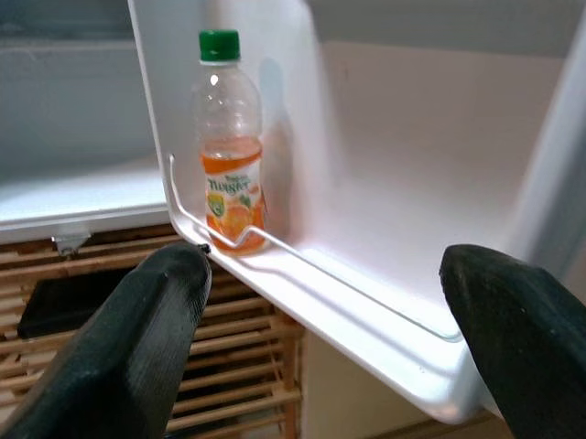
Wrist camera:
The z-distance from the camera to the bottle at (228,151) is three hundred twenty-four millimetres.
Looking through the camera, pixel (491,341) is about seventy-eight millimetres away.
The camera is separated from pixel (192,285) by eighty-six millimetres.
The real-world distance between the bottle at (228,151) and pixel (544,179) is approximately two hundred forty-two millimetres.
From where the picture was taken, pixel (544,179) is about one hundred forty-nine millimetres away.
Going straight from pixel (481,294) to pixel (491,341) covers ten millimetres.
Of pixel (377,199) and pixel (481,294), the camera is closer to pixel (481,294).
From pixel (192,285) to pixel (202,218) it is three hundred forty-three millimetres.
